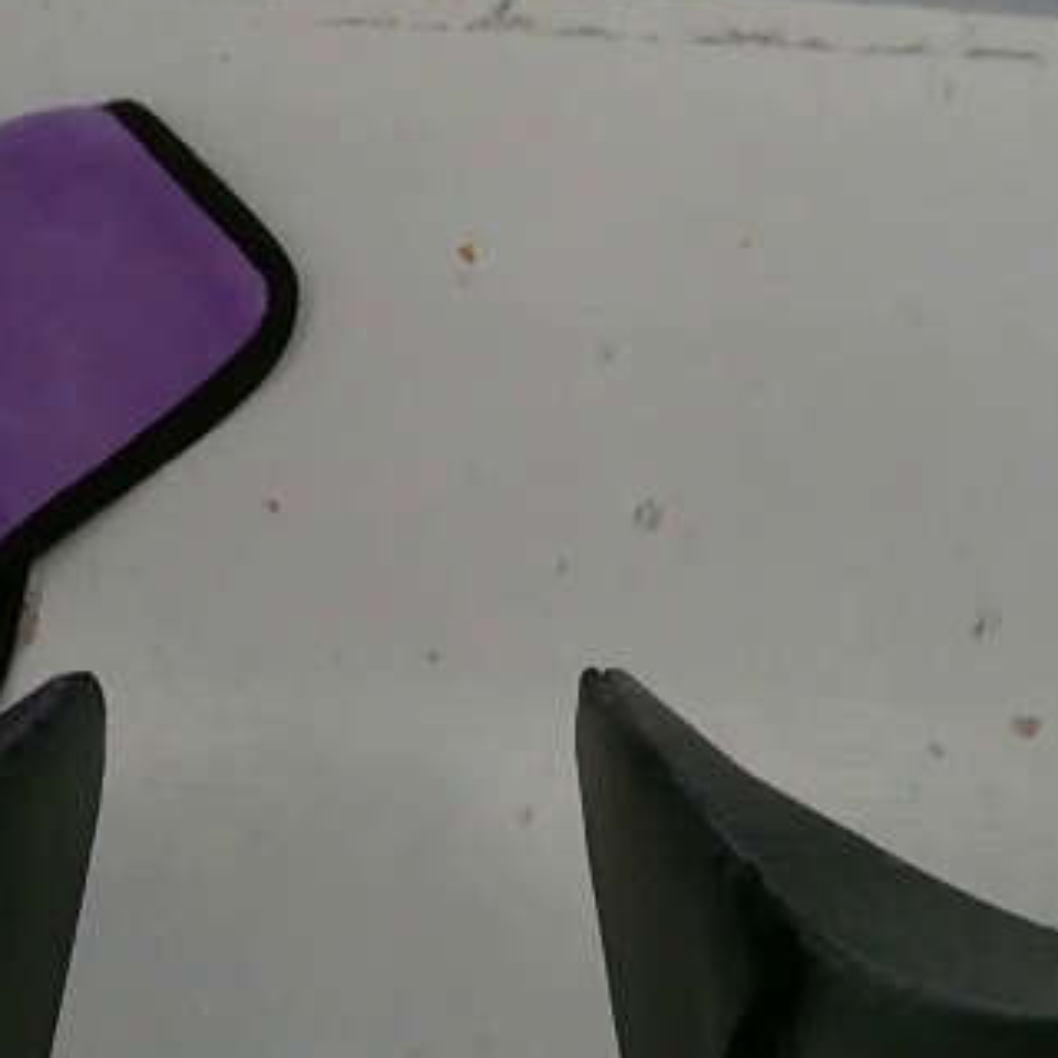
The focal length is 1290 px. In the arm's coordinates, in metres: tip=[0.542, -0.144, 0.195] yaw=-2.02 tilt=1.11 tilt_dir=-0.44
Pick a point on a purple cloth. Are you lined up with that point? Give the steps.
Purple cloth: pixel (87, 276)
Spot straight below the gripper: (395, 759)
Error right in the picture ≈ -0.081 m
Error up in the picture ≈ 0.125 m
Picture right, in the arm's axes = (cos(yaw), sin(yaw)) = (cos(-2.02), sin(-2.02)) = (-0.434, -0.901)
Picture up, in the arm's axes = (-sin(yaw), cos(yaw)) = (0.901, -0.434)
Move = error right * picture right + error up * picture up = -0.081 * (-0.434, -0.901) + 0.125 * (0.901, -0.434) = (0.148, 0.019) m
New position = tip + move = (0.542, -0.144) + (0.148, 0.019) = (0.690, -0.125) m
Distance to move = sqrt(0.148^2 + 0.019^2) = 0.149 m
Lined up (within 0.02 m)? 0.149 >= 0.02, so no
